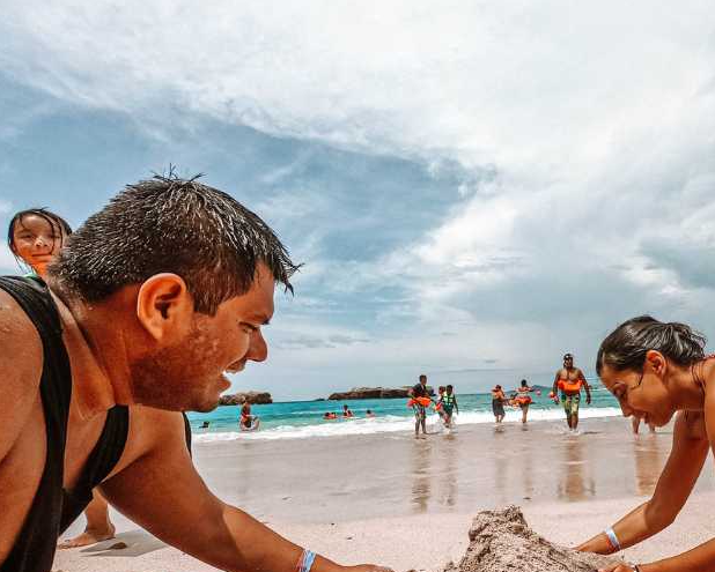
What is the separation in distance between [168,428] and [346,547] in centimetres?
238

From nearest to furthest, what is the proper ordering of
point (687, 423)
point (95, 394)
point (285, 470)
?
point (95, 394) → point (687, 423) → point (285, 470)

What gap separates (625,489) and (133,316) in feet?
19.2

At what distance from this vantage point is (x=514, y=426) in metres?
16.9

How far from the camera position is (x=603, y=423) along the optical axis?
16.3m

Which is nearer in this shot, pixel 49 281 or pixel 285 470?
pixel 49 281

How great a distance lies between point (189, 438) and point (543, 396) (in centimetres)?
4475

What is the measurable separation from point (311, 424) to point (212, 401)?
22482mm

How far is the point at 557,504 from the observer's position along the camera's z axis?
17.0 ft

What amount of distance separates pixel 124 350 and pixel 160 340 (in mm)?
97

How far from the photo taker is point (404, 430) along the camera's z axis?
1751cm

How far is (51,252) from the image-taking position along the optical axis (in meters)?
4.45

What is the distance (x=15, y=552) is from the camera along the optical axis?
131 cm

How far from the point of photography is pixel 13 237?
4.55 m

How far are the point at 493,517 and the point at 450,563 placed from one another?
352 mm

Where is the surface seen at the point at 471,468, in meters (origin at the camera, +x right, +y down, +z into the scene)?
(1.63, 2.61, 7.93)

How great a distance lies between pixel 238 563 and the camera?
7.39 ft

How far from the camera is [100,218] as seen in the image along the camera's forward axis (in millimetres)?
1598

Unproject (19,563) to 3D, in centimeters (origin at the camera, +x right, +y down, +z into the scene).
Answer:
(-74, 62, 130)

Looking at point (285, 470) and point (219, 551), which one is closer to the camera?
point (219, 551)

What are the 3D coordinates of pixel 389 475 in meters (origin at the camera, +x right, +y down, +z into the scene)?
(0.45, 2.59, 7.66)

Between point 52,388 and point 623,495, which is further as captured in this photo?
point 623,495

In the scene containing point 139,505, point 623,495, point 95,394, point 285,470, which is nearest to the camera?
point 95,394
